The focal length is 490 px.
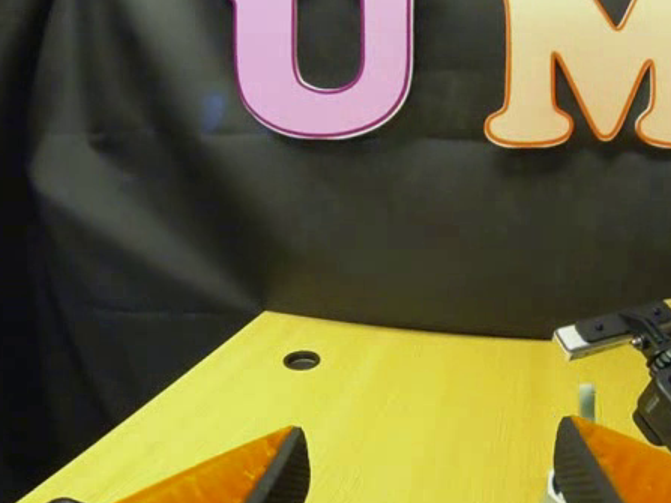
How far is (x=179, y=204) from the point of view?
2.441 ft

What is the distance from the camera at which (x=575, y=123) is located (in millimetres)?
531

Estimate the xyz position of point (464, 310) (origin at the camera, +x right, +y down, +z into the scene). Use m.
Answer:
(0.183, 0.097, 0.668)

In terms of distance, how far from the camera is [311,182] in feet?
2.202

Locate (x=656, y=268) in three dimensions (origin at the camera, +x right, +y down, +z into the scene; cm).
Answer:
(43.2, 3.2, 54.7)

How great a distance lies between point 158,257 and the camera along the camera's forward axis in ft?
2.528

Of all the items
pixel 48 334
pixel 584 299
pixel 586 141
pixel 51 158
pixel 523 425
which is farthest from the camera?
pixel 48 334

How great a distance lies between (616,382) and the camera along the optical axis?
0.510 metres

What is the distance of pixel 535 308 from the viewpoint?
63.1 centimetres

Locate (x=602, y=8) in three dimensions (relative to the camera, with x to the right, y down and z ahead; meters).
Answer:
(0.325, -0.354, 0.467)

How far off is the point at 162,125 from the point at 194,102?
7.0 centimetres

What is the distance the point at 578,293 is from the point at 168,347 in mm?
701

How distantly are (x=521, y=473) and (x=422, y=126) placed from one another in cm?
48.1

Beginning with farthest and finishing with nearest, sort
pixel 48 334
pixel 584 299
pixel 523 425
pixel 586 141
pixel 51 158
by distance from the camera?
1. pixel 48 334
2. pixel 51 158
3. pixel 584 299
4. pixel 586 141
5. pixel 523 425

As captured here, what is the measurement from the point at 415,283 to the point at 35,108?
74.8cm

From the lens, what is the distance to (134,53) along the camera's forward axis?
0.660 meters

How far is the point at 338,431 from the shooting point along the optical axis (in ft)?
1.611

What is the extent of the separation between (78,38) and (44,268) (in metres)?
0.477

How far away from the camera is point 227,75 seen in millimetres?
648

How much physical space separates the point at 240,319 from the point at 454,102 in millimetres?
517

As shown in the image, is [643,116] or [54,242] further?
[54,242]

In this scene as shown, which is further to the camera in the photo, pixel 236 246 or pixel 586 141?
pixel 236 246
